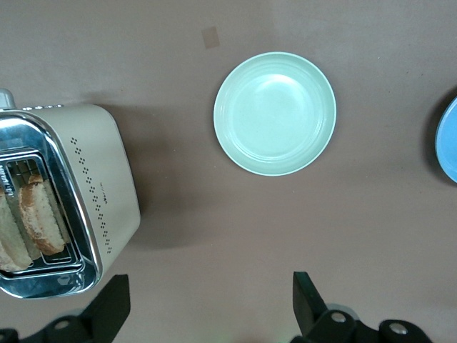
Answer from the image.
If the image is split into two equal columns numbered 0 and 1 from the right, which holds the slice seen at (15, 257), column 0 or column 1? column 1
Is the slice seen at (15, 257) inside a full-height crop that spans from the image's right edge to the gripper? no
Gripper yanks the toaster seen at (70, 146) sideways, camera view: which way does it go, right or left? right
